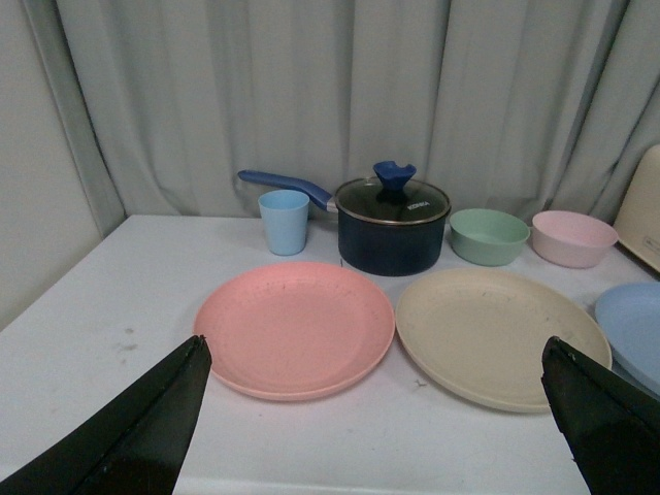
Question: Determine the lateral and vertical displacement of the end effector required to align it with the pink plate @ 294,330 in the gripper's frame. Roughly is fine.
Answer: left by 0.05 m, down by 0.25 m

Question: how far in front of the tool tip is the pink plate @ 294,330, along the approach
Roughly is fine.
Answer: approx. 0.30 m

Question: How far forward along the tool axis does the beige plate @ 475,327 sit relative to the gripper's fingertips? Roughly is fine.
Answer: approx. 0.30 m

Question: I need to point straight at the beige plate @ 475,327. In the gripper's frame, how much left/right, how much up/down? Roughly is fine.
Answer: right by 0.16 m, down by 0.25 m

